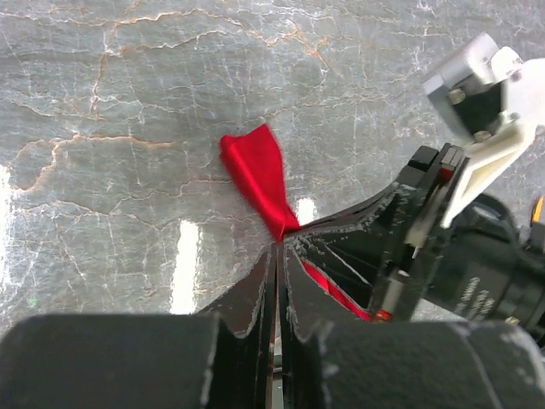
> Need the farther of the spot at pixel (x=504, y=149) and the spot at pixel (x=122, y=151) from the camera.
The spot at pixel (x=122, y=151).
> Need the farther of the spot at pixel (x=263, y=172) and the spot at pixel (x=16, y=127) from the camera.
The spot at pixel (x=263, y=172).
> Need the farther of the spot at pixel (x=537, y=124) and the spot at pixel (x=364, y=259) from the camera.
The spot at pixel (x=364, y=259).
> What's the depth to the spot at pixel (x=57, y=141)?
249 mm.
